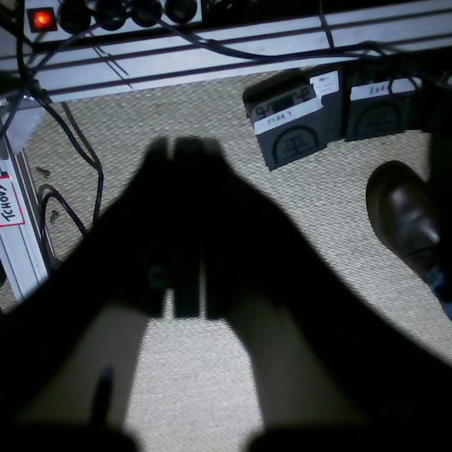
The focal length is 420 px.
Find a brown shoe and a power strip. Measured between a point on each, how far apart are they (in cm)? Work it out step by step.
Brown shoe: at (400, 208), depth ~ 70.0 cm
Power strip: at (42, 8), depth ~ 47.7 cm
Gap in the image plane ~ 56.7 cm
Depth gap = 70.0 - 47.7 = 22.3 cm
Straight-line distance = sqrt(gap in the image plane**2 + depth gap**2) = sqrt(56.7**2 + 22.3**2) = 60.9 cm
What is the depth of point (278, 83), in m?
0.601
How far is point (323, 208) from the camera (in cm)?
75.3
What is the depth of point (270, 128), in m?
0.609
